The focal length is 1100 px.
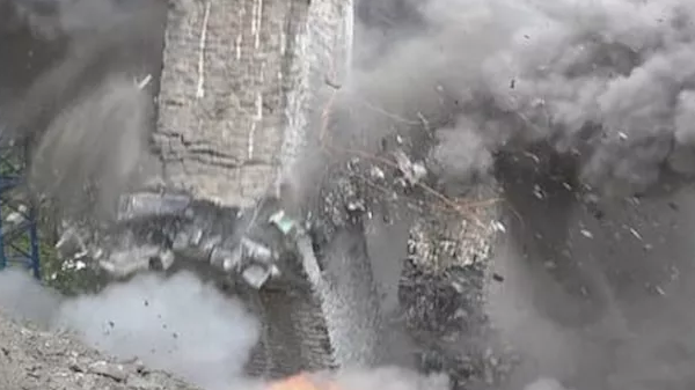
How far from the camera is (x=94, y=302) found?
9746mm

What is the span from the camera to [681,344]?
14129mm

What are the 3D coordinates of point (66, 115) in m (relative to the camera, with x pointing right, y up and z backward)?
(-3.02, 0.86, -12.12)

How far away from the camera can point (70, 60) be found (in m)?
12.4

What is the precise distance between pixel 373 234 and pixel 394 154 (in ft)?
3.19

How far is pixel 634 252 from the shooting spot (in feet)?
46.5

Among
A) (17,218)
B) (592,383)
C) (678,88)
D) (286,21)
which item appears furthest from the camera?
(17,218)

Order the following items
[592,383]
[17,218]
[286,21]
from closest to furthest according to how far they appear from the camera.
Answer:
[286,21], [592,383], [17,218]

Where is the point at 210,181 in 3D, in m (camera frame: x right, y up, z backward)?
(-1.15, 0.11, -9.40)

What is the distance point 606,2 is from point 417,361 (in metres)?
4.22

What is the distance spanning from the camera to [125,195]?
32.1 feet

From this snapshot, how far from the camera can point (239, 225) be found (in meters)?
9.31

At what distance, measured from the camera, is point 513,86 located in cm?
1108

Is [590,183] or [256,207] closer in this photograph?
[256,207]

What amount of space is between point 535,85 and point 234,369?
416 centimetres

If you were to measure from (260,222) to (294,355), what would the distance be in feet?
4.66

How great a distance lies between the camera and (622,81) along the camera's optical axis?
430 inches

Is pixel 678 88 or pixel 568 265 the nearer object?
pixel 678 88

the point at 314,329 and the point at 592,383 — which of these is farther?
the point at 592,383

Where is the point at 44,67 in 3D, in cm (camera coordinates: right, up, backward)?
(-353, 148, -1317)

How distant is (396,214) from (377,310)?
41.3 inches

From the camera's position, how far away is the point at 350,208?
10507 millimetres

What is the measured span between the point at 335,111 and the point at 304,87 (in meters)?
0.74
